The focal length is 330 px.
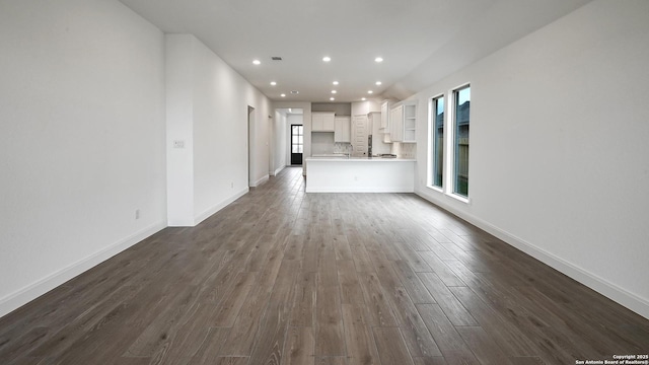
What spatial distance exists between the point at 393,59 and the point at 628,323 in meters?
5.03

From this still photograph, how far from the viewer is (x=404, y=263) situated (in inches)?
132

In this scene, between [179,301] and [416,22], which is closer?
[179,301]

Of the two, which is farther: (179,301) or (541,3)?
(541,3)

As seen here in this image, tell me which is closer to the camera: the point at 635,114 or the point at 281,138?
the point at 635,114

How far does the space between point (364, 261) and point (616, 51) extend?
107 inches

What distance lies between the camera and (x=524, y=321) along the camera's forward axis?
7.23 feet

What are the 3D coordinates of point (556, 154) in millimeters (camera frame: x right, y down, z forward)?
(2263, -272, 3268)

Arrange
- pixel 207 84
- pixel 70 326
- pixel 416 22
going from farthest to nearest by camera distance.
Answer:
1. pixel 207 84
2. pixel 416 22
3. pixel 70 326

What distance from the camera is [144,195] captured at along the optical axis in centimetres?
415

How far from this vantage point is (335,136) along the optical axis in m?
12.4

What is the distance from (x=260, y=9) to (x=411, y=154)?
580cm

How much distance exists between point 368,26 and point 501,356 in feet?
13.0

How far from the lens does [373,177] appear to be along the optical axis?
845 centimetres

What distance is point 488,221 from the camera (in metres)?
4.60

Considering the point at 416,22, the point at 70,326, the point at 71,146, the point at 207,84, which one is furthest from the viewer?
the point at 207,84

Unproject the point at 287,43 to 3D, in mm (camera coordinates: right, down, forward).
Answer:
(-561, -2114, 5074)

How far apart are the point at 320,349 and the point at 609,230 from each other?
2456mm

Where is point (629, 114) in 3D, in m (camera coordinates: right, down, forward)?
(2.26, -0.51, 2.48)

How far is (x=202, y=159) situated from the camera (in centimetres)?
515

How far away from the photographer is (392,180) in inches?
332

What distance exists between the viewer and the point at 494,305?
95.9 inches

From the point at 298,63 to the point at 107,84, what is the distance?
363 cm
